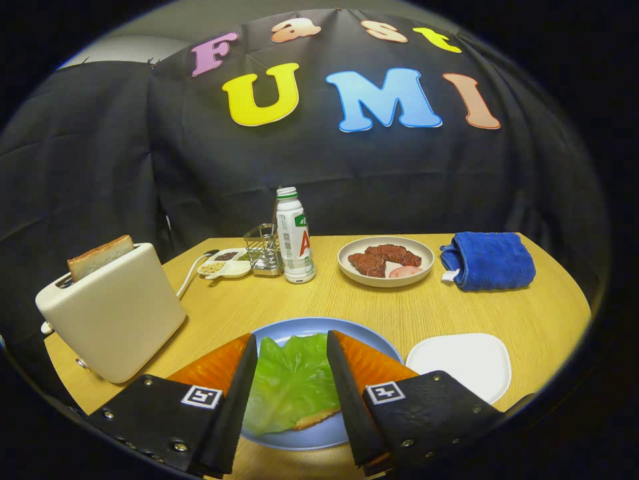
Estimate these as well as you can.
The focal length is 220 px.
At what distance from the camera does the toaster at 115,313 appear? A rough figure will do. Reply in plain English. Roughly 16cm from the viewpoint.
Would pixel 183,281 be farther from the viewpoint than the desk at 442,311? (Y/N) Y
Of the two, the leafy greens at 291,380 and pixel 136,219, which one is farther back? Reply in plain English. Pixel 136,219 is deeper.
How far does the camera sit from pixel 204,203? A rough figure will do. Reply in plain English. 83cm, roughly.
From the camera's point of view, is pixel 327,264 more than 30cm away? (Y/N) Y
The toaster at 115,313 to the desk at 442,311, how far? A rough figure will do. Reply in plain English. I get 45cm.
